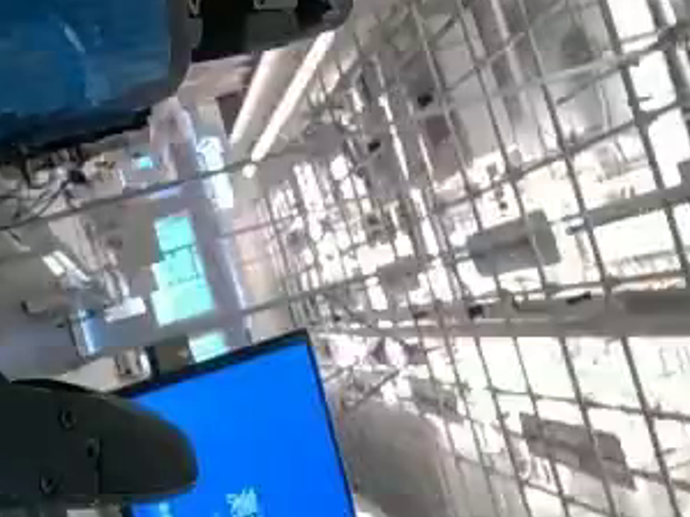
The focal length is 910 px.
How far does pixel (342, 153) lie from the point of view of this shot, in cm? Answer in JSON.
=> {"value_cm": 612.0}
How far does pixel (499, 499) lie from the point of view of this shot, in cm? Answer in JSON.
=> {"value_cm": 556.9}
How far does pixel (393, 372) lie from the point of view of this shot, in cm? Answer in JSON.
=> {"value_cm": 618.4}
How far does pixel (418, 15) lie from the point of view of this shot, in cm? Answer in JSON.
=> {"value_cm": 510.9}
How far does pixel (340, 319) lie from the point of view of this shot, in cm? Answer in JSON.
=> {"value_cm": 626.9}
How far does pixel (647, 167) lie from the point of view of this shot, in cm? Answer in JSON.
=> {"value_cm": 383.7}
